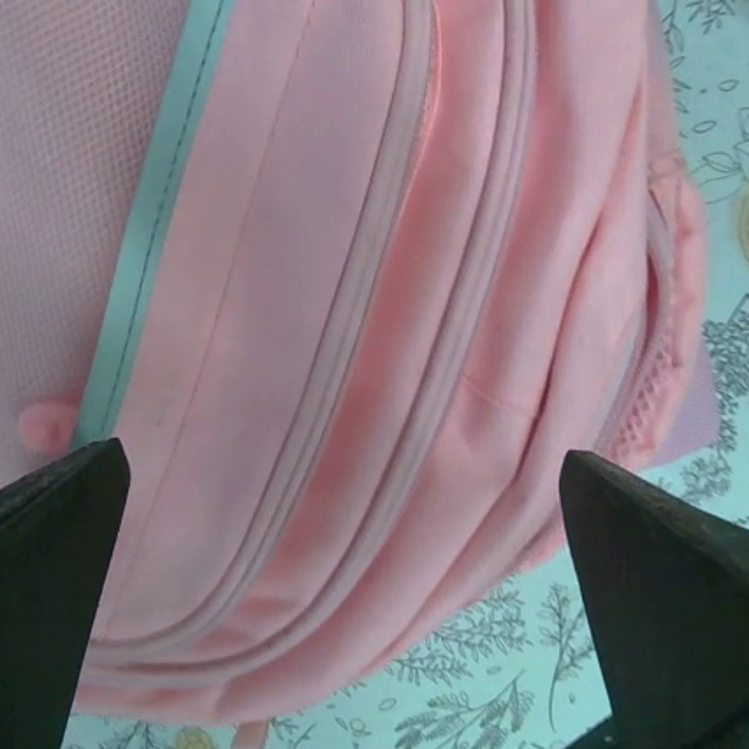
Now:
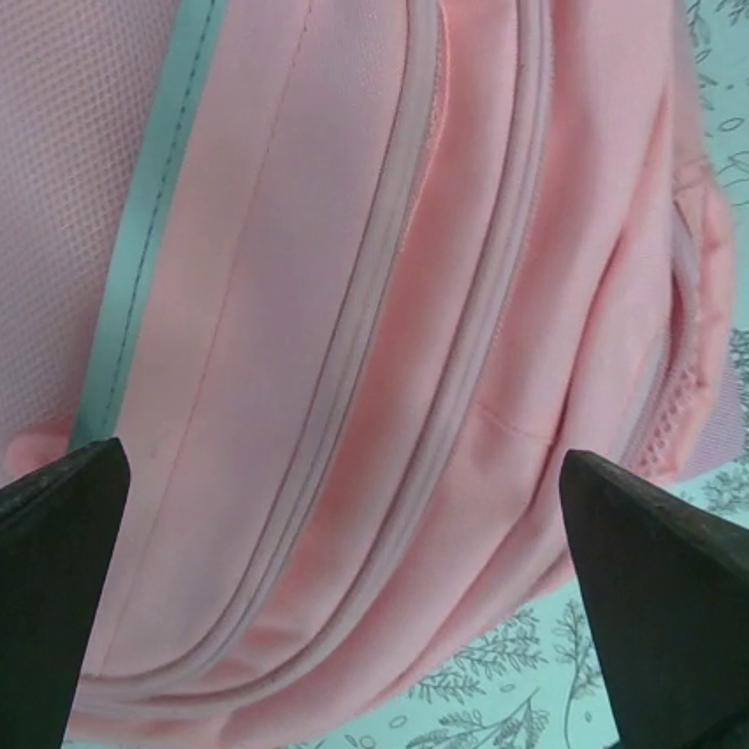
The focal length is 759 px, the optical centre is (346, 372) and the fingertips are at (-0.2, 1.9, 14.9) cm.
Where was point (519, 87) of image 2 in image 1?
[506, 79]
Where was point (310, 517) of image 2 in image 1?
[306, 486]
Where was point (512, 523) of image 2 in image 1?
[498, 493]
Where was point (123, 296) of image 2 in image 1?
[127, 302]
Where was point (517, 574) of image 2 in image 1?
[504, 541]
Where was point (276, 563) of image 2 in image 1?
[274, 530]
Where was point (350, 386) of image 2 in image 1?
[345, 361]
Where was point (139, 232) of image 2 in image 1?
[143, 240]
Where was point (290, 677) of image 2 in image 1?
[286, 645]
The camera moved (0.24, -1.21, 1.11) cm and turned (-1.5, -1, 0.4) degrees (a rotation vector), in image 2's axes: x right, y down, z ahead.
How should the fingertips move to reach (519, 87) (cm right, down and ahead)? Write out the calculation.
In image 1: (506, 79)
Lens distortion: small
Corrected for the turn = (506, 79) rotated by (1.5, 1, -0.4) degrees = (520, 54)
Disparity in y = 54 - 87 = -33 px
Pixels from centre = 54 - 372 = -318 px
Depth = (focal length × move down - pixels from centre × move ahead) / disparity = (759 × (-1.21) - (-318) × 1.11) / (-33) = (-918.39 - (-352.98)) / (-33) = -565.41 / (-33) = 17.1 cm
Right of the camera = (x - centre x) × depth / focal length = (519 - 346) × 17.1 / 759 = 3.9 cm
Down from the camera = (y - centre y) × depth / focal length = (87 - 372) × 17.1 / 759 = -6.4 cm
From the fingertips = (right, down, depth) - fingertips = (3.9, -6.4, 17.1) - (-0.2, 1.9, 14.9) = (4.1, -8.3, 2.2) cm
Would closing now pinch that exact spot? no
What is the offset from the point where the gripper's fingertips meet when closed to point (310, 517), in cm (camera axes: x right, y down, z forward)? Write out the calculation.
In image 1: (306, 486)
Lens distortion: small
Corrected for the turn = (306, 486) rotated by (1.5, 1, -0.4) degrees = (320, 466)
Disparity in y = 466 - 517 = -51 px
Pixels from centre = 466 - 372 = 94 px
Depth = (focal length × move down - pixels from centre × move ahead) / disparity = (759 × (-1.21) - 94 × 1.11) / (-51) = (-918.39 - 104.34) / (-51) = -1022.73 / (-51) = 20.1 cm
Right of the camera = (x - centre x) × depth / focal length = (310 - 346) × 20.1 / 759 = -1.0 cm
Down from the camera = (y - centre y) × depth / focal length = (517 - 372) × 20.1 / 759 = 3.8 cm
From the fingertips = (right, down, depth) - fingertips = (-1.0, 3.8, 20.1) - (-0.2, 1.9, 14.9) = (-0.8, 1.9, 5.2) cm
Would closing now pinch that exact spot? no
